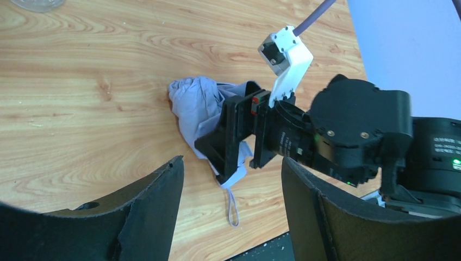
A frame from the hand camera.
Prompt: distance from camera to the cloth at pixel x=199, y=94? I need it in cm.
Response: 32.9 cm.

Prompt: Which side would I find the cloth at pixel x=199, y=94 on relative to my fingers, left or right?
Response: Left!

